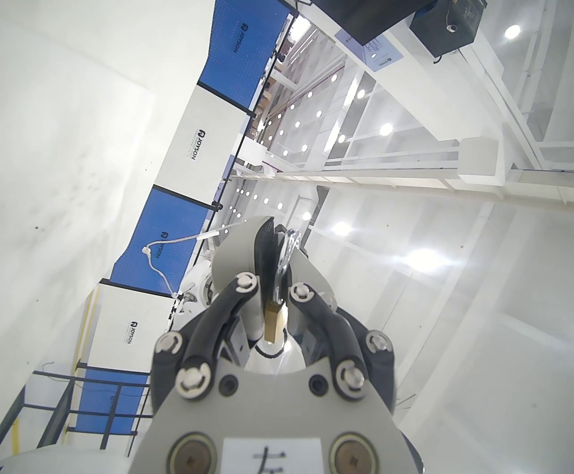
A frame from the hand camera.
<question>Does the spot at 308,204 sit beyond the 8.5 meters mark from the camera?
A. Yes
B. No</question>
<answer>B</answer>
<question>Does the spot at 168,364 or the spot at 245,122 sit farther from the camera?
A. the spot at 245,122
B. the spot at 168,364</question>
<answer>A</answer>
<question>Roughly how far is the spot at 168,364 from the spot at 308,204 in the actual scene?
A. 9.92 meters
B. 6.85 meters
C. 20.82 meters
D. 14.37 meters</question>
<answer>B</answer>
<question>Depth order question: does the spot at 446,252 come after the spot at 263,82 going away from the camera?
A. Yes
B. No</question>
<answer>A</answer>
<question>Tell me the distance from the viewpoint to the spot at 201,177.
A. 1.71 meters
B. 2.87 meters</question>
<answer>B</answer>
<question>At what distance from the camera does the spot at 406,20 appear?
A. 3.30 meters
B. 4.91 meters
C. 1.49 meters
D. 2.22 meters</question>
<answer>D</answer>
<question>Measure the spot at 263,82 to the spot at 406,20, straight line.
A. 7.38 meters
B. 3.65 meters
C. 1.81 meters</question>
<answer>C</answer>
